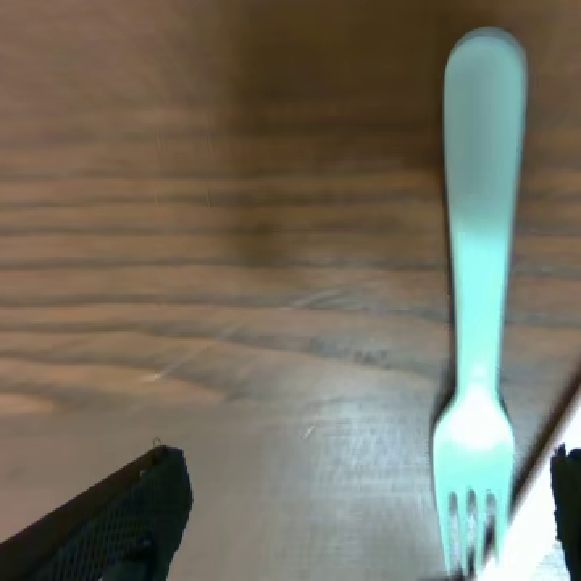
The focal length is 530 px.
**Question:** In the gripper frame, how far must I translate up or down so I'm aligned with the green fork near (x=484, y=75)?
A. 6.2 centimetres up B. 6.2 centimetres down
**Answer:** A.

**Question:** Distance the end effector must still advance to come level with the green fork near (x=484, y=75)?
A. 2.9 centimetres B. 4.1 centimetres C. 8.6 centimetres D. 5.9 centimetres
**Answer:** C.

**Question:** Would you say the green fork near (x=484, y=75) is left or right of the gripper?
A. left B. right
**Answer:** B.

